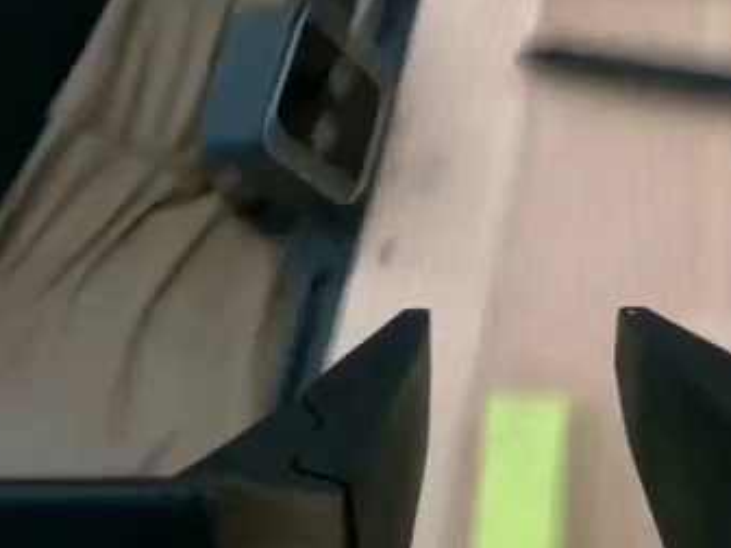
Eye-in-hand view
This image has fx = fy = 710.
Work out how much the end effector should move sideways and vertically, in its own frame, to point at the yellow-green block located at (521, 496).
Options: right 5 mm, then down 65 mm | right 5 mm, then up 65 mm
right 5 mm, then down 65 mm
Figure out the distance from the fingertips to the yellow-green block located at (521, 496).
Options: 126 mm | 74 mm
74 mm
